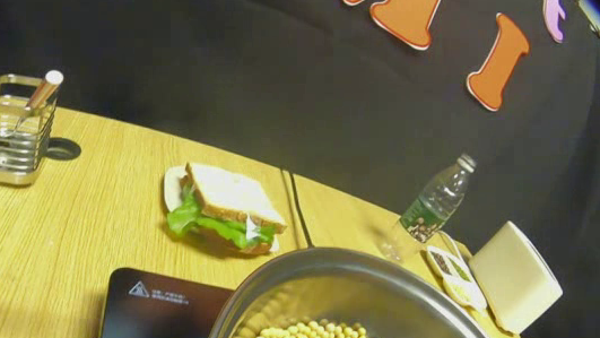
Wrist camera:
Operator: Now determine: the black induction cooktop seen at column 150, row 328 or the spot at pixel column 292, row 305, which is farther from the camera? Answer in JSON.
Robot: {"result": "spot at pixel column 292, row 305"}
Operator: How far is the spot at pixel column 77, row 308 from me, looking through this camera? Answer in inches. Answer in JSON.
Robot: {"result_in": 8.5}
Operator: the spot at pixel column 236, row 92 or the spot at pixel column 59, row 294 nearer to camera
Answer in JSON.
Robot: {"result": "spot at pixel column 59, row 294"}
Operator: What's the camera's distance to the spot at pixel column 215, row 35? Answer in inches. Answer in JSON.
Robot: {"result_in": 25.2}
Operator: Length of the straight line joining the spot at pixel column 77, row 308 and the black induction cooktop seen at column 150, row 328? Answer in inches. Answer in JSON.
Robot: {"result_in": 3.3}
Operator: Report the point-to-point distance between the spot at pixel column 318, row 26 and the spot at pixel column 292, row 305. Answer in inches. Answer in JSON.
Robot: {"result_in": 24.8}
